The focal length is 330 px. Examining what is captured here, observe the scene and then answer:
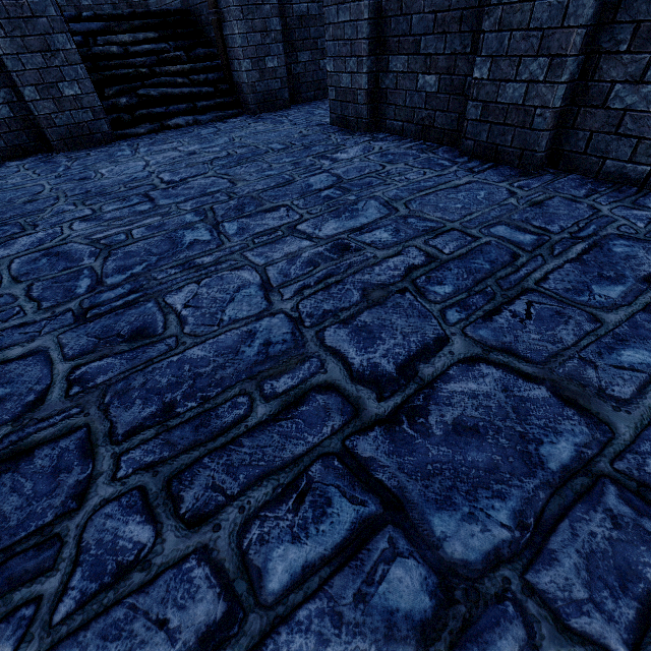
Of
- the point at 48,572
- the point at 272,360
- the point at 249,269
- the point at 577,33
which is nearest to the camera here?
the point at 48,572

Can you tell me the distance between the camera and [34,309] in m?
2.19

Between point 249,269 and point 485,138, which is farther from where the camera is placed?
point 485,138

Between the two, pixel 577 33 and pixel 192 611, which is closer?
pixel 192 611

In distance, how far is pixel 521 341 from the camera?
5.47ft

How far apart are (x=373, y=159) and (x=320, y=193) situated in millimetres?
1234

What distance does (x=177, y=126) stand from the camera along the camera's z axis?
6.50m

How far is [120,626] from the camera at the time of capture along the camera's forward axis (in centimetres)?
96

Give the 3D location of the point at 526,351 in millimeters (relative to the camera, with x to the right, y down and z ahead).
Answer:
(997, 129, 1615)

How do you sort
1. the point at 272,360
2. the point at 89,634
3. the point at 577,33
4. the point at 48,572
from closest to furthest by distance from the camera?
the point at 89,634, the point at 48,572, the point at 272,360, the point at 577,33

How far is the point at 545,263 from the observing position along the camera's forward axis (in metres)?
2.16

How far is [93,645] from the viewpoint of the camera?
0.93 m

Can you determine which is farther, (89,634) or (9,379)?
(9,379)

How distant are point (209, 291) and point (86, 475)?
1.23m

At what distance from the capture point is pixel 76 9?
9.23 metres

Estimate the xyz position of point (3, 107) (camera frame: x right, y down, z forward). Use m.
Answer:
(-5.15, -3.49, 5.21)

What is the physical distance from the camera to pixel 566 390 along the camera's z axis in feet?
4.71

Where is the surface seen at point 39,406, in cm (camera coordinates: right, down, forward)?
(-139, 39, 158)

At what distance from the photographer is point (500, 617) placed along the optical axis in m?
0.91

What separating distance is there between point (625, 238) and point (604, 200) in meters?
0.69

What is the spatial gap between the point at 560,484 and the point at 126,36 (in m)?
10.3

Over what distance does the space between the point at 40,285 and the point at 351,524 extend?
9.00 feet

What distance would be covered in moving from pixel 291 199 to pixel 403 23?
2.95m
